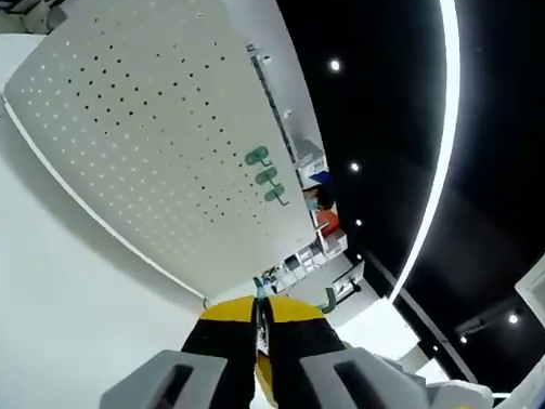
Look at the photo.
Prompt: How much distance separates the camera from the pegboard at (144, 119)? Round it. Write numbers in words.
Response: one foot

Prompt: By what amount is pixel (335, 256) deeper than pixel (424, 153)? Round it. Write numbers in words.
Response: ten feet

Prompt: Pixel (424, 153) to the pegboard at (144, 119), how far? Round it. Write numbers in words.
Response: nine feet

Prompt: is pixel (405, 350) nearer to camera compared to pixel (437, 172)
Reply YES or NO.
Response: NO

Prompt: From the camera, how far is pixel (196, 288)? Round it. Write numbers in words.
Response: two feet

